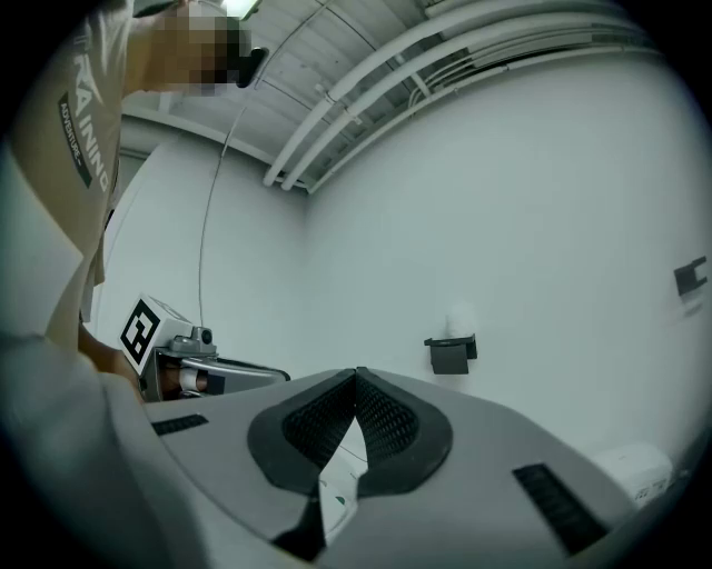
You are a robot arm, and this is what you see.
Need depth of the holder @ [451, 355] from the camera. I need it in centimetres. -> 51 centimetres from the camera.
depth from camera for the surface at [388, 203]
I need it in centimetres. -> 92 centimetres from the camera.
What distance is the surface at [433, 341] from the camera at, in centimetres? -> About 56 centimetres.
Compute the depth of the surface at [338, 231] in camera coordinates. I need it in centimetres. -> Approximately 120 centimetres.
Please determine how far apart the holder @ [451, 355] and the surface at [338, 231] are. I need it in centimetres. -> About 104 centimetres.
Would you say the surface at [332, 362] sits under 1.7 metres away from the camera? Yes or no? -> Yes
